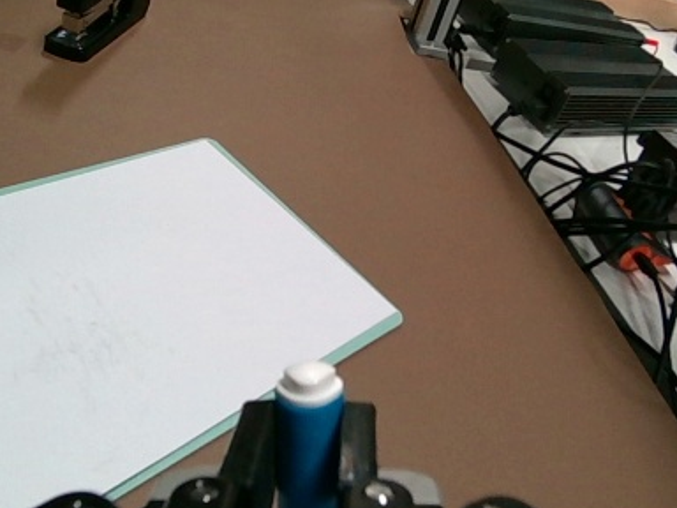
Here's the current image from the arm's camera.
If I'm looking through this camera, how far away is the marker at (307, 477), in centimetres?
The camera is 15.4 cm from the marker at (307, 477).

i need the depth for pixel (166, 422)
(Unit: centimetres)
About 35.1 cm from the camera.

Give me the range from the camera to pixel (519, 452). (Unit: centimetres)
40.0 cm or so.

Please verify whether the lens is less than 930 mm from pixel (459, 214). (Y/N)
Y

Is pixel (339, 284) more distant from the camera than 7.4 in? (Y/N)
Y

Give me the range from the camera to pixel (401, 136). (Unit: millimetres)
It's roughly 635 mm from the lens.

